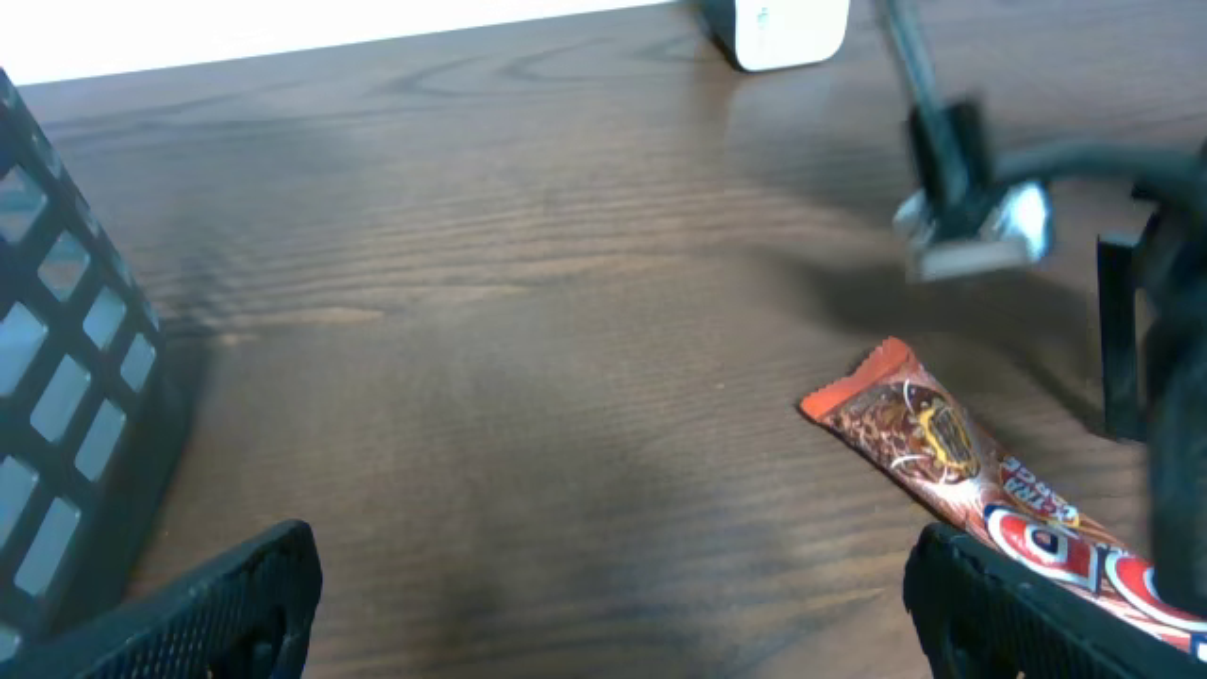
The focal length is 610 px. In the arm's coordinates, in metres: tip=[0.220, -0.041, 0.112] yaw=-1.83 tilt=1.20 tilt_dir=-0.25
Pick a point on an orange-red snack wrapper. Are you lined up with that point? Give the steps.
Orange-red snack wrapper: pixel (887, 406)
Where the gripper would land if lowered vertically: below the picture
Offset right in the picture ≈ 0.111 m
Offset up in the picture ≈ 0.110 m
Picture right, in the arm's axes = (cos(yaw), sin(yaw)) = (cos(-1.83), sin(-1.83)) = (-0.256, -0.967)
Picture up, in the arm's axes = (-sin(yaw), cos(yaw)) = (0.967, -0.256)
Move = offset right · picture right + offset up · picture up = 0.111 · (-0.256, -0.967) + 0.110 · (0.967, -0.256) = (0.078, -0.135) m
Goal = tip + move = (0.220, -0.041) + (0.078, -0.135) = (0.298, -0.176) m
Distance to move = √(0.078² + (-0.135)²) = 0.156 m
Lined up (within 0.02 m)? 0.156 ≥ 0.02, so no
